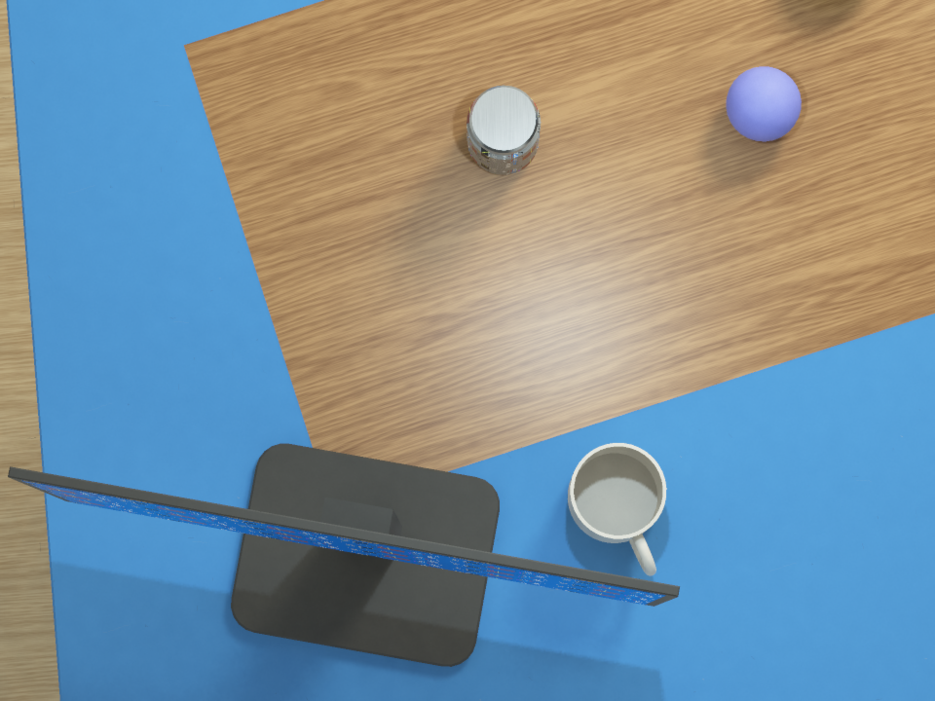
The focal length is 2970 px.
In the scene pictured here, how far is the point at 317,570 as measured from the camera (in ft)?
8.618

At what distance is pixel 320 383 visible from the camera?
265.4 cm

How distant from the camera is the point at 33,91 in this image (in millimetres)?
2685

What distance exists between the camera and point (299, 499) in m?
2.634

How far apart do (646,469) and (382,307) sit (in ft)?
0.909

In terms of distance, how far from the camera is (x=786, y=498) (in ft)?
8.667

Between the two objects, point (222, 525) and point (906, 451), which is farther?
point (906, 451)

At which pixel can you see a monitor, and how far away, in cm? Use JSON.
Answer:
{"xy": [356, 583], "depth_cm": 262.5}

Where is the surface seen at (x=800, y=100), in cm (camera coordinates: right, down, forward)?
(29.5, -22.2, 263.4)

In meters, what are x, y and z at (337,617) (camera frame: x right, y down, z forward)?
(-0.115, 0.236, 2.622)

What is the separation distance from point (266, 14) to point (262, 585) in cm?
51.7

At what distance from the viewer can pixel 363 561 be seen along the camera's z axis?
2627 millimetres

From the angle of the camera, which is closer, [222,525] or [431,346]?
[222,525]

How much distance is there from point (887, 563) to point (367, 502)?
0.464 metres

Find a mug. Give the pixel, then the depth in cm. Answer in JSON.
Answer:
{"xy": [618, 497], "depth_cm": 263.8}

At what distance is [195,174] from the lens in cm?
267.6

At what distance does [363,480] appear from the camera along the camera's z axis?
2.635 metres

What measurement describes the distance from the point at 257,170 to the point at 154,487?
0.299 meters
